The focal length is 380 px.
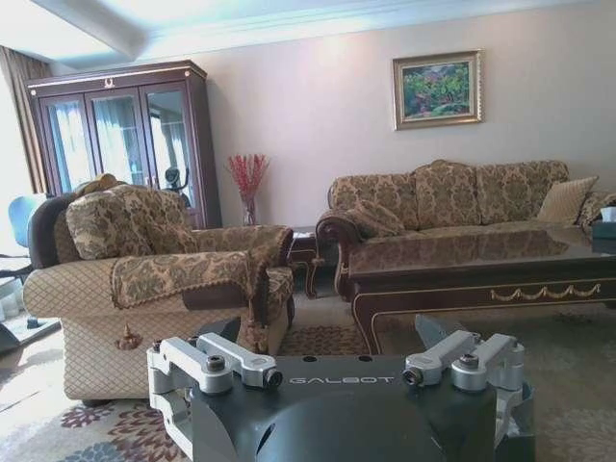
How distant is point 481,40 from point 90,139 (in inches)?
143.81

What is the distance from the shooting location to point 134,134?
11.281 ft

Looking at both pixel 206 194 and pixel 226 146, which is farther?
pixel 226 146

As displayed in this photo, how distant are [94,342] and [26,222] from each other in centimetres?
153.8

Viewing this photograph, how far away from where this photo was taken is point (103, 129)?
3.446m

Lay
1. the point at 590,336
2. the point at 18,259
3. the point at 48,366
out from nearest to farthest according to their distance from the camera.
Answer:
the point at 590,336 < the point at 48,366 < the point at 18,259

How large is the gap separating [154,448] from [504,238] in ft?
6.730

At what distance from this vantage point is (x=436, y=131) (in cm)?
355.5

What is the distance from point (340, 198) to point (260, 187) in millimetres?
861

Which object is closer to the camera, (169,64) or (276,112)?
(169,64)

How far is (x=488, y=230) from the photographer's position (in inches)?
119.77

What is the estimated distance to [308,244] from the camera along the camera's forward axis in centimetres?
295.9

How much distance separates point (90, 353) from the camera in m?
1.612

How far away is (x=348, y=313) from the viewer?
102.00 inches

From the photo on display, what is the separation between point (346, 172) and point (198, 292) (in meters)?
2.542

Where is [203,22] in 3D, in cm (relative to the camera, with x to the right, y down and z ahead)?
(-99.8, -201.5, 354.1)

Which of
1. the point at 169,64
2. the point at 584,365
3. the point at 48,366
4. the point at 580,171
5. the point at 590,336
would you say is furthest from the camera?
the point at 580,171

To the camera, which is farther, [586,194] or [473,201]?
[473,201]

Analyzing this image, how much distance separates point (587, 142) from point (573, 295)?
8.385 ft

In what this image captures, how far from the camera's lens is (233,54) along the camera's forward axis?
3.605 m

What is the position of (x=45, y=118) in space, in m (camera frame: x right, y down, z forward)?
(-2.411, -1.076, 3.431)

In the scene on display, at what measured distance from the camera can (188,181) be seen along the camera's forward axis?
3.457m

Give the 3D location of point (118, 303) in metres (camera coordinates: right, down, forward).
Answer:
(-0.718, 0.253, 1.420)
